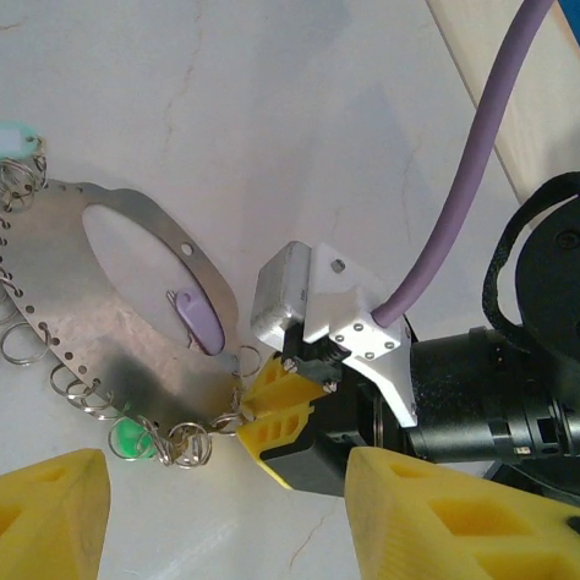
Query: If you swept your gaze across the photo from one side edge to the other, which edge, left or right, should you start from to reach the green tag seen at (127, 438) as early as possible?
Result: Left.
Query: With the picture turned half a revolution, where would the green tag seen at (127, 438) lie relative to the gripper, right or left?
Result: Right.
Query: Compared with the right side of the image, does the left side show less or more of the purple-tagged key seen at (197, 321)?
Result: More.
